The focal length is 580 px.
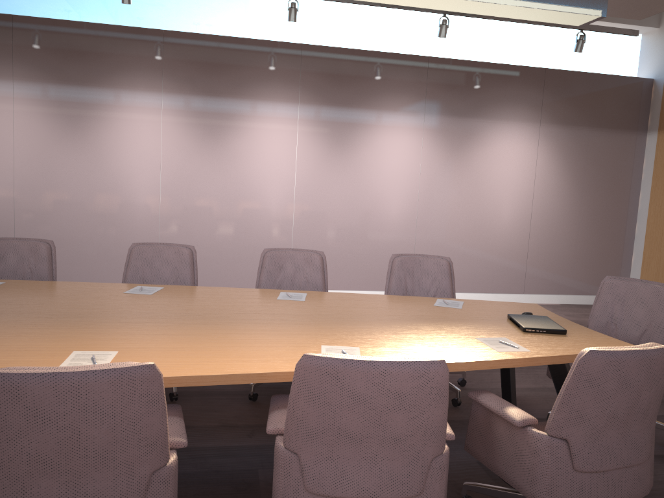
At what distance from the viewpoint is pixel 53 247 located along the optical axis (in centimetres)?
405

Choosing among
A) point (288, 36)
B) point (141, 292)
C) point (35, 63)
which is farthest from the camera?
point (288, 36)

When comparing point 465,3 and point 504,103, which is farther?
point 504,103

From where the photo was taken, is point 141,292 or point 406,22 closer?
point 141,292

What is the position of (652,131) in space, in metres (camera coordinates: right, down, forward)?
(4.21, -1.54, 7.56)

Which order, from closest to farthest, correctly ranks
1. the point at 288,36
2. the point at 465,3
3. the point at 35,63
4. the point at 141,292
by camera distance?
the point at 465,3 < the point at 141,292 < the point at 35,63 < the point at 288,36

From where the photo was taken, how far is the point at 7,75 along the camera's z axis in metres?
6.20

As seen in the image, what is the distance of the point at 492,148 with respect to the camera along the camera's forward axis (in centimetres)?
729

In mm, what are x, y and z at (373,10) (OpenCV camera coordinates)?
(510, -2953, 7126)

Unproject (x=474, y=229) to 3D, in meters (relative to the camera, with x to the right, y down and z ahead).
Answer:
(1.83, -0.25, 7.38)

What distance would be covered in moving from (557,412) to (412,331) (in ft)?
3.06

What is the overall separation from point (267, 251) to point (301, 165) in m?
2.81

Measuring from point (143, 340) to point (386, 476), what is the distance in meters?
1.23

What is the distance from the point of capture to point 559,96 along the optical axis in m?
7.36

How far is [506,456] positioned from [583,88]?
640cm

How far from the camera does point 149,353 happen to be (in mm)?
2315

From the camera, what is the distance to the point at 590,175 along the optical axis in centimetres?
757

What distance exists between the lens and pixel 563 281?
7.71m

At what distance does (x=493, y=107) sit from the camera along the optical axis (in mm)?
7219

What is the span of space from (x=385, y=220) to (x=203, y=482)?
15.7ft

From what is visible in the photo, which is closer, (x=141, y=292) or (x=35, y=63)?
(x=141, y=292)

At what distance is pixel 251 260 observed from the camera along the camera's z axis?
6.92 metres

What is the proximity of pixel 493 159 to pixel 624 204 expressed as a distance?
1995mm
